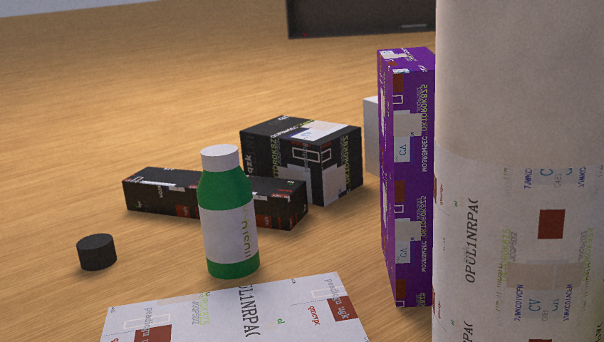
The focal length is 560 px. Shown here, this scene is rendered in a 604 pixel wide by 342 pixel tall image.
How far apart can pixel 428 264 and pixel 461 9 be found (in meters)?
0.21

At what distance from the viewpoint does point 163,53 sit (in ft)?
5.73

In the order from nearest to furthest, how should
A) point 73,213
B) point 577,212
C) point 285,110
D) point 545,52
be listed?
point 545,52
point 577,212
point 73,213
point 285,110

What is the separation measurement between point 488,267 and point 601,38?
10.8 centimetres

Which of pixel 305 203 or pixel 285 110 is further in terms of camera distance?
pixel 285 110

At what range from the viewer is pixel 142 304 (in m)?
0.41

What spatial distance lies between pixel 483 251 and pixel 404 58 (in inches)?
7.01

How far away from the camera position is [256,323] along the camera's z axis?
381 millimetres

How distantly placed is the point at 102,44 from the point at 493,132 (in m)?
2.08

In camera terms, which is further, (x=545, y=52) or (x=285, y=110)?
(x=285, y=110)

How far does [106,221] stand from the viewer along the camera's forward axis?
1.936 feet

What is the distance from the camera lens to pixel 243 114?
0.97 m

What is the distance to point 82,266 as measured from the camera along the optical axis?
49.7 centimetres

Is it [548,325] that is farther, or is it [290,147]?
[290,147]

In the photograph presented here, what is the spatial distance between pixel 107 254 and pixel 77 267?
32 mm

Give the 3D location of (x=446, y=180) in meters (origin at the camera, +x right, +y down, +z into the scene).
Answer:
(0.068, 0.005, 0.266)

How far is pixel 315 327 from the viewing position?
37.2cm

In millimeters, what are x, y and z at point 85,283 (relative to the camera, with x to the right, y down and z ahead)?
(-183, 95, 474)

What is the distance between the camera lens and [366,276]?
1.491 feet

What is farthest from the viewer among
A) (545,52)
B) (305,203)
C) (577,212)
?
(305,203)

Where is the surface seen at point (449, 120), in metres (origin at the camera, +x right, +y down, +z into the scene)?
(0.066, -0.023, 0.254)

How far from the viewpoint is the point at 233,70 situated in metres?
1.39

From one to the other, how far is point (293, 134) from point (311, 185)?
6.1 centimetres
